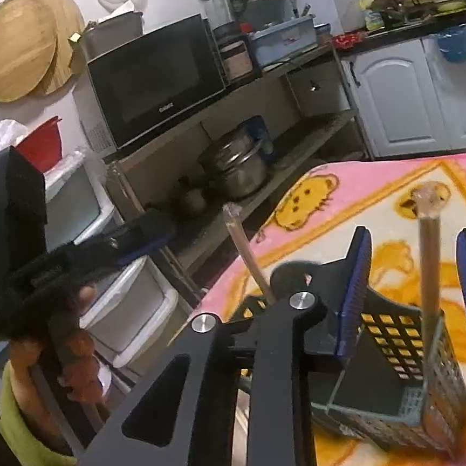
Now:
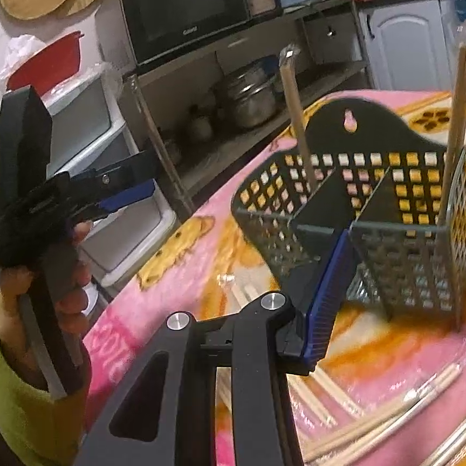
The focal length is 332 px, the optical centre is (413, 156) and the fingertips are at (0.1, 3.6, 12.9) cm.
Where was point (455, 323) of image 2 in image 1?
[451, 455]
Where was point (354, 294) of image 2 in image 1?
[348, 430]
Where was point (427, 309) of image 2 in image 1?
[422, 448]
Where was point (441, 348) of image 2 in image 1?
out of view
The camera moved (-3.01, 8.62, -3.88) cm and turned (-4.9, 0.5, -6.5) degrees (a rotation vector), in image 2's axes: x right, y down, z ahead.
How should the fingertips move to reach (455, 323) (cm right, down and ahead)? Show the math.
Match in image 1: (451, 455)
Lens distortion: too large to triangulate
Depth ~ 23.0 cm
Right of the camera ~ 3.2 cm
Down from the camera ~ 12.8 cm
From the fingertips = (right, down, depth) - fingertips = (3.2, 12.8, 23.0) - (0.1, 3.6, 12.9) = (3.1, 9.2, 10.1) cm
Between the fingers? no
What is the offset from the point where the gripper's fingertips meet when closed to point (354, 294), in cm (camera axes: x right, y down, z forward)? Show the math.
Match in image 1: (348, 430)
Lens distortion: too large to triangulate
Depth ~ 25.9 cm
Right of the camera ~ -4.9 cm
Down from the camera ~ 11.6 cm
From the fingertips = (right, down, depth) - fingertips = (-4.9, 11.6, 25.9) - (0.1, 3.6, 12.9) = (-5.0, 8.0, 13.0) cm
Between the fingers? no
